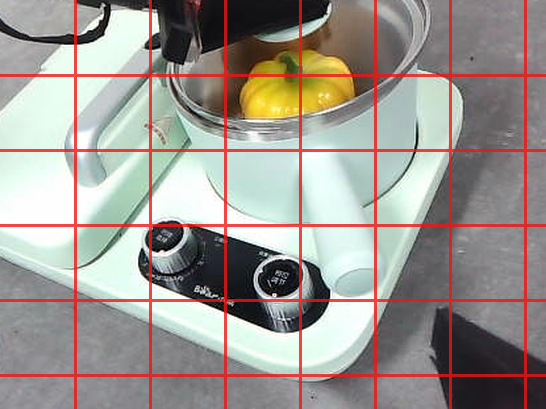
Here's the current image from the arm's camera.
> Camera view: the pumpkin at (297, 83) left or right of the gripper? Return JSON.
{"result": "right"}
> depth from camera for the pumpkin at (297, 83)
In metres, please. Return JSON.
{"result_m": 0.396}
